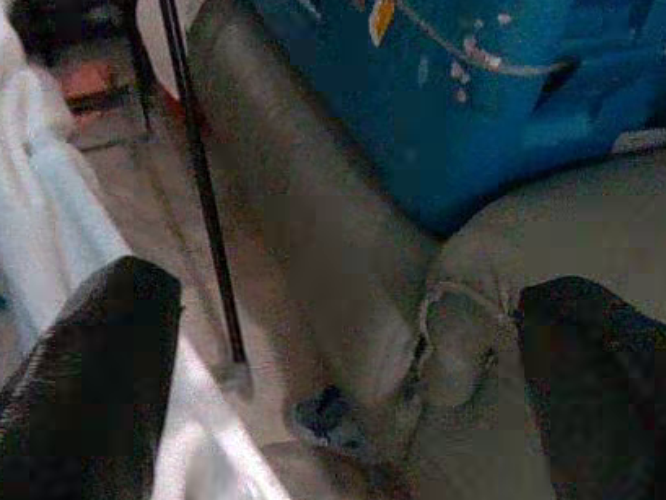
**Question:** how much farther is the surface at (380, 150) compared to the surface at (163, 393)
Answer in a sentence.
**Answer:** That's about 17.8 inches.

**Question:** Camera distance of the surface at (389, 318)? Answer in a sentence.
**Answer:** It's roughly 20.6 inches from the lens.

**Question:** Which is nearest the camera out of the surface at (74, 440) and the surface at (598, 233)? Answer in a sentence.
**Answer:** The surface at (74, 440) is closer.

**Question:** Calculate the distance from the surface at (389, 318) to the surface at (380, 150). Tell me briefly.
**Answer:** Straight line: 5.3 inches.

